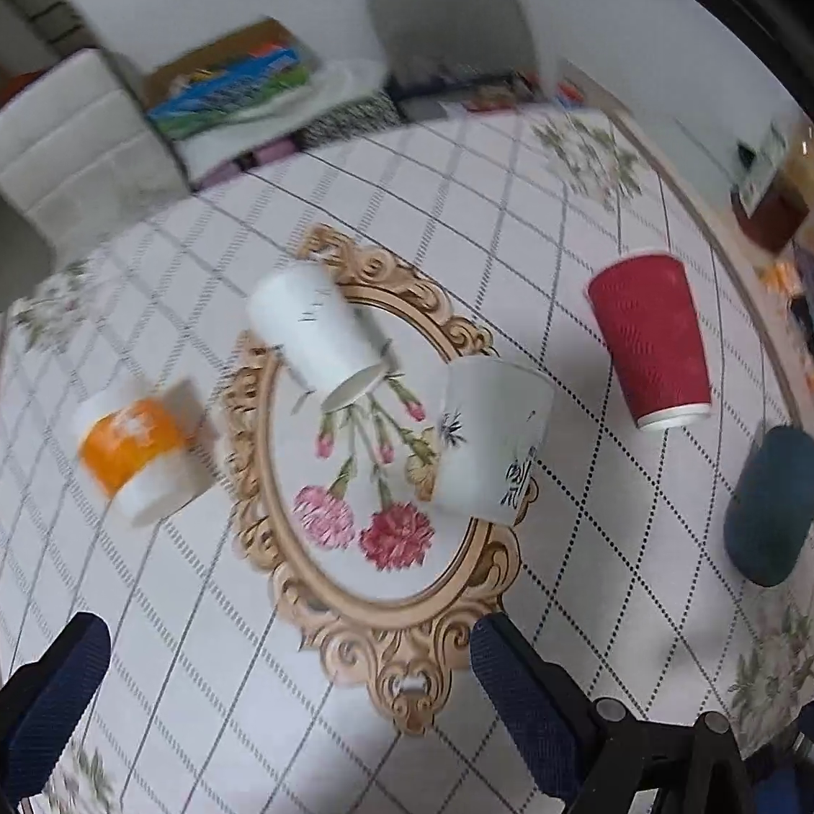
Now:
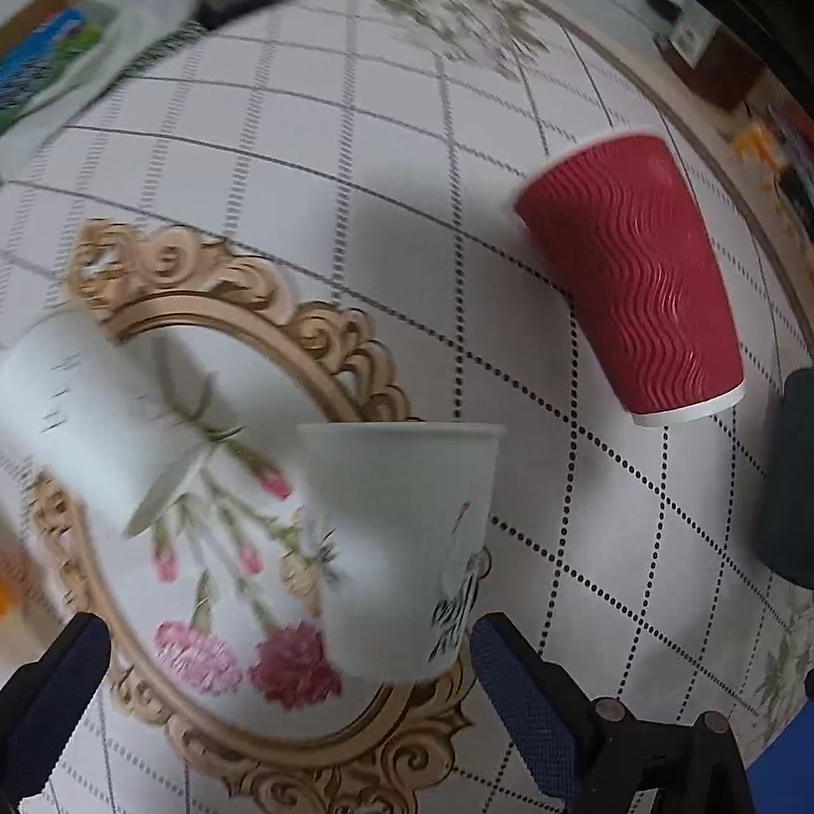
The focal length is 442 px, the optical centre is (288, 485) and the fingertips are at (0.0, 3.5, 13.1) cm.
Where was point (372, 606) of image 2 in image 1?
[475, 457]
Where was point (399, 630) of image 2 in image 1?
[488, 473]
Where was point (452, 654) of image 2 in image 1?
[513, 513]
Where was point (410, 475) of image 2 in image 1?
[509, 385]
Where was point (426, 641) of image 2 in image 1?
[501, 489]
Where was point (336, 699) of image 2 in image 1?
[417, 567]
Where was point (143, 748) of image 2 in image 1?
[241, 592]
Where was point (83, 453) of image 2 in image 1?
[320, 342]
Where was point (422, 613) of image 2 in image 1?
[502, 466]
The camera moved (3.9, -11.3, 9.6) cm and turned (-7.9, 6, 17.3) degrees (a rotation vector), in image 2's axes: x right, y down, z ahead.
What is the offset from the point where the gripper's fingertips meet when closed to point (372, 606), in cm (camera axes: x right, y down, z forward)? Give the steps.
In image 1: (475, 457)
Lens distortion: small
With the camera's turn undone = (475, 457) rotated by (7.9, -6, -17.3) degrees = (402, 350)
Disparity in y = 350 - 606 = -256 px
Pixels from centre = 350 - 485 = -135 px
Depth = (focal length * move down - pixels from centre * move ahead) / disparity = (442 * (-11.3) - (-135) * 9.6) / (-256) = (-4994.6 - (-1296)) / (-256) = -3698.6 / (-256) = 14.4 cm
Right of the camera ≈ 2.8 cm
Down from the camera ≈ 4.1 cm
From the fingertips = (right, down, depth) - fingertips = (2.8, 4.1, 14.4) - (0.0, 3.5, 13.1) = (2.8, 0.6, 1.3) cm
Would the fingertips close on that exact spot? maybe
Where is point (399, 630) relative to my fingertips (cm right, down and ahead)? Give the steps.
In image 1: (488, 473)
Lens distortion: small
With the camera's turn undone = (488, 473) rotated by (7.9, -6, -17.3) degrees = (418, 362)
Disparity in y = 362 - 630 = -268 px
Pixels from centre = 362 - 485 = -123 px
Depth = (focal length * move down - pixels from centre * move ahead) / disparity = (442 * (-11.3) - (-123) * 9.6) / (-268) = (-4994.6 - (-1180.8)) / (-268) = -3813.8 / (-268) = 14.2 cm
Right of the camera ≈ 3.8 cm
Down from the camera ≈ 4.9 cm
From the fingertips = (right, down, depth) - fingertips = (3.8, 4.9, 14.2) - (0.0, 3.5, 13.1) = (3.8, 1.4, 1.1) cm
Would the fingertips close on that exact spot? maybe
